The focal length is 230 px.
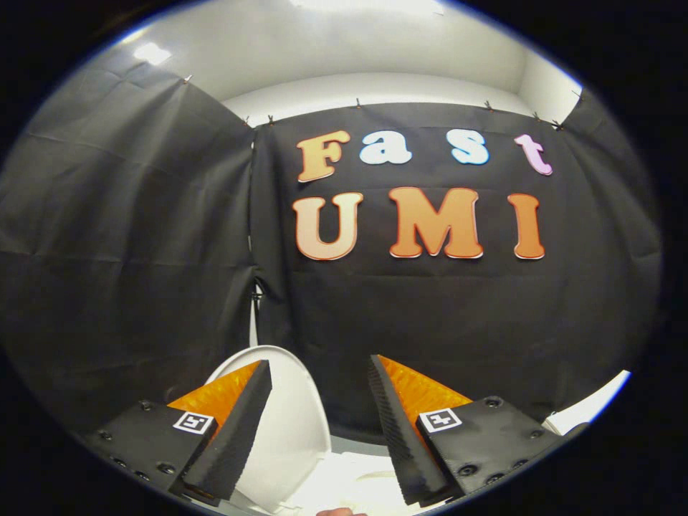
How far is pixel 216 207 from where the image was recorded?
969mm

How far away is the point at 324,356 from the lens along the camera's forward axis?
1.036m

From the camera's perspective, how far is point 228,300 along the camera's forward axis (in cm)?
97.2

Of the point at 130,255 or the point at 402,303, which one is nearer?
the point at 130,255

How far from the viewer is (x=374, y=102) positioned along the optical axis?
43.54 inches

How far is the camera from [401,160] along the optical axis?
990 millimetres

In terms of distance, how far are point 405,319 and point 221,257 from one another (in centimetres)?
86.4

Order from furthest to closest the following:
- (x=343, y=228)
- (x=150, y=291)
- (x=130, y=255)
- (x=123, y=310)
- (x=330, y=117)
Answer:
(x=330, y=117) → (x=343, y=228) → (x=150, y=291) → (x=130, y=255) → (x=123, y=310)

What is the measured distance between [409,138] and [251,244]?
103.1 centimetres

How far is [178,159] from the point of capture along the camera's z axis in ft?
2.403

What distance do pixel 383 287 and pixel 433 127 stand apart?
3.116 feet

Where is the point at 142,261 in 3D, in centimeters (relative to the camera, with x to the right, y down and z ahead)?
(-67.7, 0.6, 57.9)

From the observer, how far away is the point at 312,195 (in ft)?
3.672

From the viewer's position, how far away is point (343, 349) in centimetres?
99.2

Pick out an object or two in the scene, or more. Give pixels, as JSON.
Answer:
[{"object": "white toilet lid", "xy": [287, 423]}]

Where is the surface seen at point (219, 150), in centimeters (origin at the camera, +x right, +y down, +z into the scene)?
(-63.4, -66.0, 99.0)

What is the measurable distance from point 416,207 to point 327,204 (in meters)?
0.409

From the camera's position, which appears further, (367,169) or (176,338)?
(367,169)
